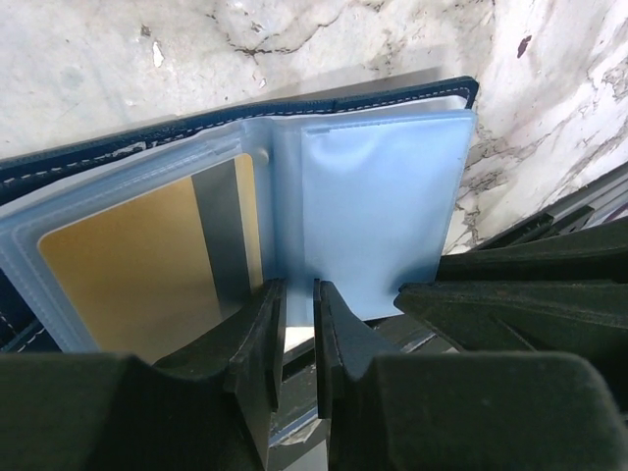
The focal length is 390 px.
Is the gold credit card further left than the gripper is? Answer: Yes.
